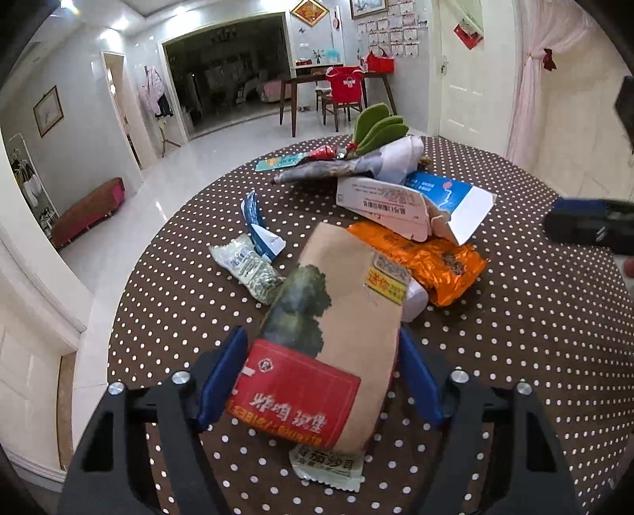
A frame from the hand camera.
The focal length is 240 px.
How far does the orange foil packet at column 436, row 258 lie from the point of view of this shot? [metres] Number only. 0.150
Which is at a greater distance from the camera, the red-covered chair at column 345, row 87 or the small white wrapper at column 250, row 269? red-covered chair
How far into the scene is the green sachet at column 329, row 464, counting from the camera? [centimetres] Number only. 8.1
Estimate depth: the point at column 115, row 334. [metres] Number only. 0.145
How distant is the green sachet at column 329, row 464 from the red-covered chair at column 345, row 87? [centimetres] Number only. 285.9
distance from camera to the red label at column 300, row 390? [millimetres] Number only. 83
